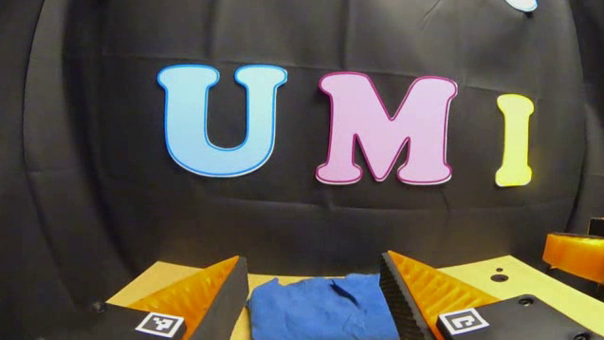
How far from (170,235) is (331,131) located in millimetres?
558

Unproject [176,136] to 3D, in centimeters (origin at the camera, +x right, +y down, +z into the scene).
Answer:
(-32.3, -9.1, 73.2)

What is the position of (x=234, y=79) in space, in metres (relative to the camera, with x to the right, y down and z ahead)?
(-0.172, -0.255, 0.719)

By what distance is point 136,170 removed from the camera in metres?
0.755

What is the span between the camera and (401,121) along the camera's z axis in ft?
2.379

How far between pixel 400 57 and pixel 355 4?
207 millimetres

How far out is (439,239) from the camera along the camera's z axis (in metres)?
0.766

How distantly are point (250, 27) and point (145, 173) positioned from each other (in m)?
0.530

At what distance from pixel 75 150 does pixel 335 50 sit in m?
0.827

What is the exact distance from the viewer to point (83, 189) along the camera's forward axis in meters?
0.758

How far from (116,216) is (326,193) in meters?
0.632

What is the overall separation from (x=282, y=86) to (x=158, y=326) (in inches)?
28.05

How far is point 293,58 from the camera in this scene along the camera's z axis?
0.713m

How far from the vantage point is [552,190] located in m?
0.749

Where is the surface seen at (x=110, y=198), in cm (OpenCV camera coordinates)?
(-57.2, 11.6, 78.1)

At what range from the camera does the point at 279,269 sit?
0.806 meters

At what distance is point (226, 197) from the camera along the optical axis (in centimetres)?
76.8

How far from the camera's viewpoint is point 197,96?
0.721 metres
